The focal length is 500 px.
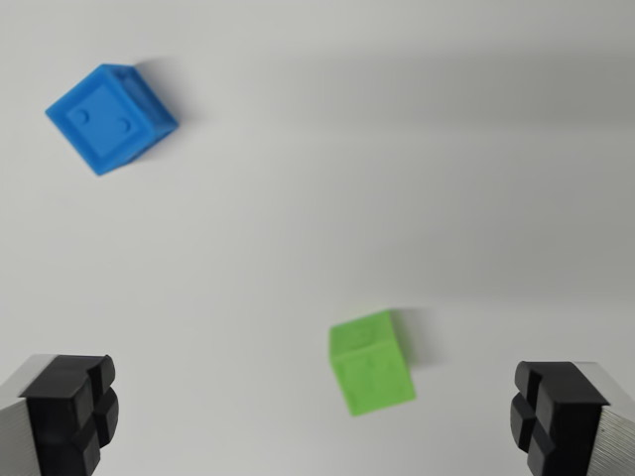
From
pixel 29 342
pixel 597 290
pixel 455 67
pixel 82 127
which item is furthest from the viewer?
pixel 29 342

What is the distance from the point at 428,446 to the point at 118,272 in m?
0.317

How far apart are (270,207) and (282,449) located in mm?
231

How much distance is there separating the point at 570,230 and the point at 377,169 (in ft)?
0.530

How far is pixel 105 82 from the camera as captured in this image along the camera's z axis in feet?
1.095

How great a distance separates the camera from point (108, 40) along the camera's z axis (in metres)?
0.373

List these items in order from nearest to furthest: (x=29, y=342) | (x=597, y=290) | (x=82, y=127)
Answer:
(x=82, y=127) < (x=597, y=290) < (x=29, y=342)

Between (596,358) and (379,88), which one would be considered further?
(596,358)

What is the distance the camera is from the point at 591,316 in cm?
42.3

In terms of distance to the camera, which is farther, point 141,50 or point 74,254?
point 74,254

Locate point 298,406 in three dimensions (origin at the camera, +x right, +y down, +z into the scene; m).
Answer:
(-0.024, 0.151, 0.456)

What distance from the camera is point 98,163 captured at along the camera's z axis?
1.142 ft

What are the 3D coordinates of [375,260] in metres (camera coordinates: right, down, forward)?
(0.042, 0.017, 0.415)

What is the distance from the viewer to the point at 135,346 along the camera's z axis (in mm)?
444

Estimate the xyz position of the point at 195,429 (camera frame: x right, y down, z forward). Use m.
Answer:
(-0.119, 0.176, 0.467)

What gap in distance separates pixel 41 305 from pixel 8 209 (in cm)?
8.6

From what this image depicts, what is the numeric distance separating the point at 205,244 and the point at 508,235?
0.808 feet

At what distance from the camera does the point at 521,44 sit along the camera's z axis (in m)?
0.365

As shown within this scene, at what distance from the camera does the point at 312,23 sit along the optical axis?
365 mm

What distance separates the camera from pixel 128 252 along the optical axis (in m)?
0.419

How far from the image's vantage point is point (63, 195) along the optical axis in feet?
1.336

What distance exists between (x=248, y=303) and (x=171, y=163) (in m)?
0.132

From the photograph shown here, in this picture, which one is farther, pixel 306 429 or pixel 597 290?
pixel 306 429
